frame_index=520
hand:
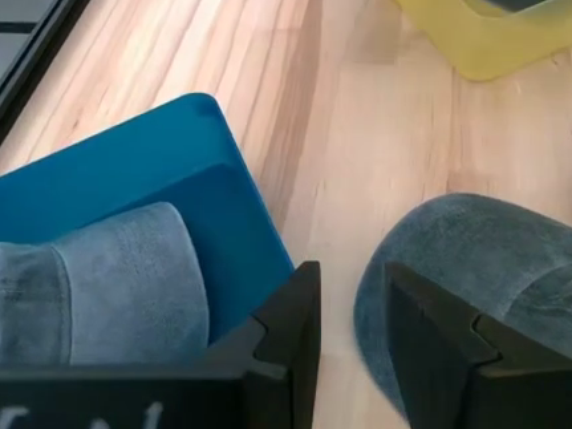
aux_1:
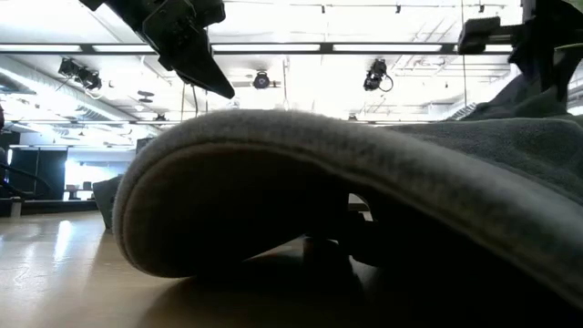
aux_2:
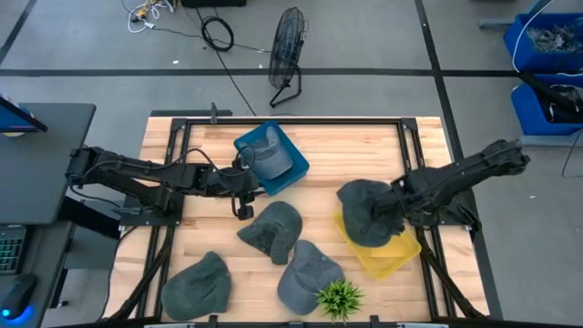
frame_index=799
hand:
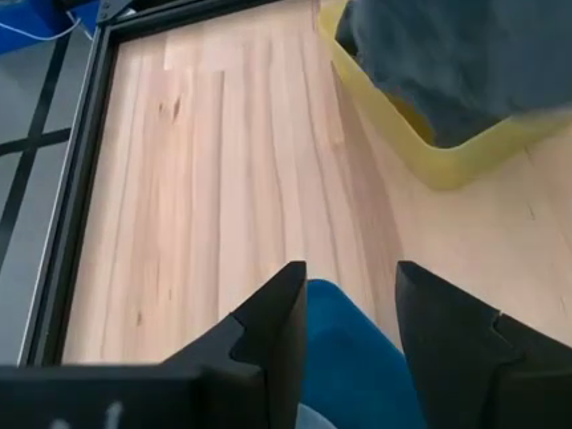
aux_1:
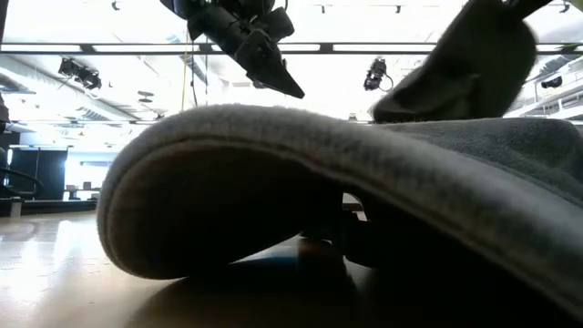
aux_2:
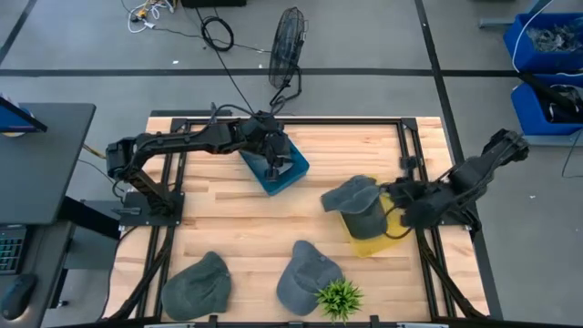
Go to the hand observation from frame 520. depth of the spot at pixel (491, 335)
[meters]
Roughly 0.065 m.
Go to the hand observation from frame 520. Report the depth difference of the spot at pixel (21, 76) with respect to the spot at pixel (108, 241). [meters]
Roughly 0.139 m.
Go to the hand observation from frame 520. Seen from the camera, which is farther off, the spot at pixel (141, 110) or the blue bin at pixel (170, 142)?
The spot at pixel (141, 110).
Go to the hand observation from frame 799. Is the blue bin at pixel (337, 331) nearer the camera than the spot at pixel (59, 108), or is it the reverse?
The blue bin at pixel (337, 331).
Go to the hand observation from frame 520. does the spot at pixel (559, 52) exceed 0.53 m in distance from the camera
No.
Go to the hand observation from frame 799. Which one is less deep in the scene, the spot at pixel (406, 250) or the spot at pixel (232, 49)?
The spot at pixel (406, 250).
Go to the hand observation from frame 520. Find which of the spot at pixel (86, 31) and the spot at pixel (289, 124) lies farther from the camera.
The spot at pixel (86, 31).
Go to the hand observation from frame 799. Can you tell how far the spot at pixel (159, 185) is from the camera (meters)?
Roughly 0.408 m.
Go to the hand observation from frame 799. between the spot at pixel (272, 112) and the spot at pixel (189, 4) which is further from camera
The spot at pixel (189, 4).
